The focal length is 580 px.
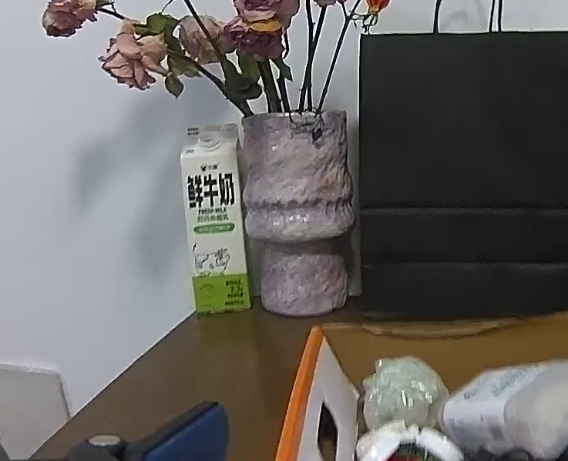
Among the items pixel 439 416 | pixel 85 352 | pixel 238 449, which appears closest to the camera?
pixel 439 416

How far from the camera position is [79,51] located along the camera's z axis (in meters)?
0.854

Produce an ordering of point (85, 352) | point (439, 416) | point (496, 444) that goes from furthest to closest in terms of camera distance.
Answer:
point (85, 352), point (439, 416), point (496, 444)

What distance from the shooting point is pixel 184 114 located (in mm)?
819

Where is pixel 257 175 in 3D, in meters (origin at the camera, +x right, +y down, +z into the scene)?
(-0.032, -0.065, 0.679)

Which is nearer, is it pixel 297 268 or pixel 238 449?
pixel 238 449

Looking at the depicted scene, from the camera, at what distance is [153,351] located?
0.625 metres

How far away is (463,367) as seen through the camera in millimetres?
432

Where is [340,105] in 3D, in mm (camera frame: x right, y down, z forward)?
(70, -164, 741)

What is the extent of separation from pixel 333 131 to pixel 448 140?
133 mm

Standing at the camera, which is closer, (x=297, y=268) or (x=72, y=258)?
(x=297, y=268)

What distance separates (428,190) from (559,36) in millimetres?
230

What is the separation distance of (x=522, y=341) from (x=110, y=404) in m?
0.369

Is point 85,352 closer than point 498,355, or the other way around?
point 498,355

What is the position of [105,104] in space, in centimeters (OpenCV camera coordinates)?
(-28.4, -19.5, 85.5)

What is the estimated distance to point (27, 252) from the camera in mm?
951

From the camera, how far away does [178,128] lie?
2.709ft

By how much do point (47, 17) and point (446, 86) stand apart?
1.562 feet

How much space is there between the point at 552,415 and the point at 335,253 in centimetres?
42.5

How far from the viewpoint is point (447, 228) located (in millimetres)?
630

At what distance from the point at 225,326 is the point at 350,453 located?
34.6 cm

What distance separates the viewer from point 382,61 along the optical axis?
62.9 centimetres

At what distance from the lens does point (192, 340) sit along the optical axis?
2.123ft
